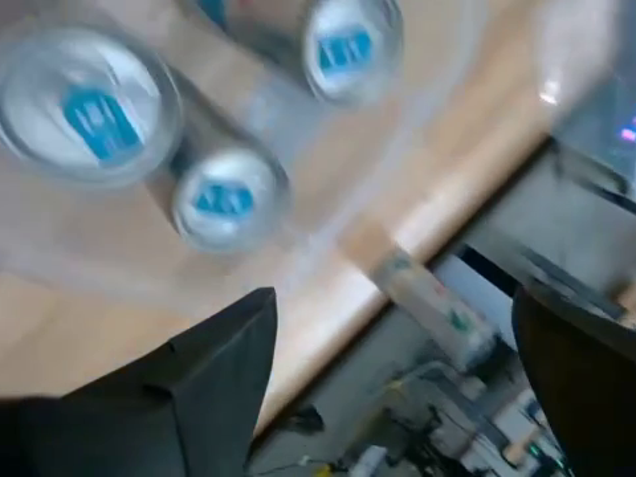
Q1. Which lies at a shorter distance from the camera: the spot at 362,415 or the spot at 435,308?
[A] the spot at 362,415
[B] the spot at 435,308
A1. B

Q2. What distance is there between the spot at 425,400 and the spot at 211,274?
[A] 310.6 cm
[B] 174.9 cm
[C] 98.5 cm
A2. A

Q3. How far away does the spot at 425,400 sit from the point where this was shot?
[A] 311.9 cm
[B] 509.6 cm
[C] 190.9 cm
[D] 832.6 cm
A3. A

Q4. Which one is more distant from the lens: the spot at 211,274 or the spot at 611,346?
[A] the spot at 611,346
[B] the spot at 211,274
A4. B

Q5. Please estimate how far the spot at 566,25 lies from the spot at 611,346.
[A] 53.2 cm
[B] 33.9 cm
A5. A

Q6. Distance of the spot at 626,137 from the lens?
[A] 26.2 cm
[B] 15.2 cm
[C] 45.2 cm
A6. C

Q7. Using depth, how far is the spot at 626,137 from the spot at 362,415?
[A] 280.7 cm
[B] 198.5 cm
A7. A

Q8. Give the depth of the spot at 566,25 relative to the camera.
[A] 16.0 cm
[B] 22.9 cm
[C] 46.8 cm
[D] 32.7 cm
A8. C

